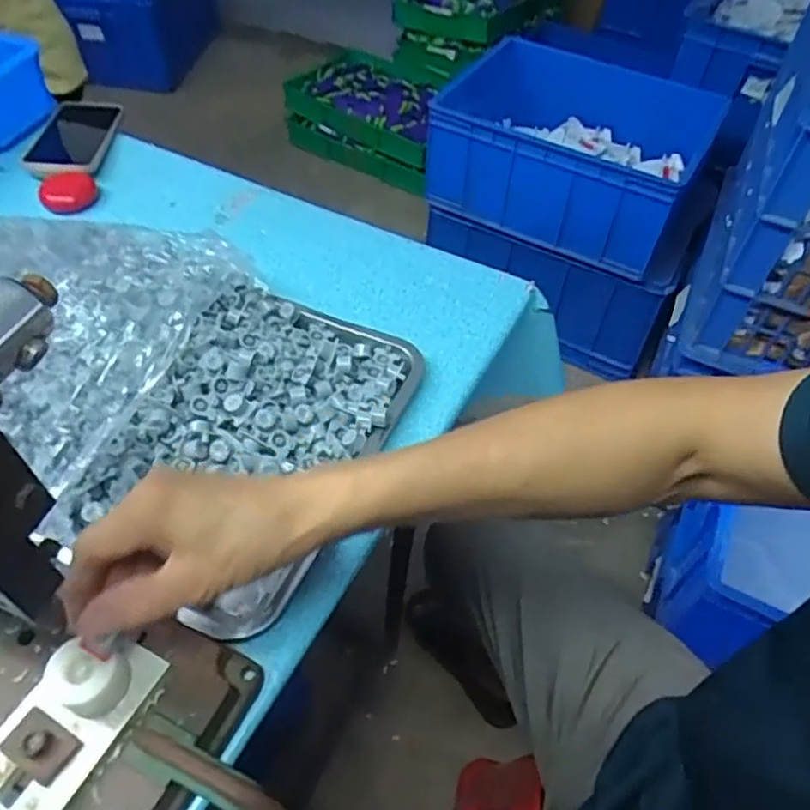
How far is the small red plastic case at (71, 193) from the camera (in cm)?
70.2
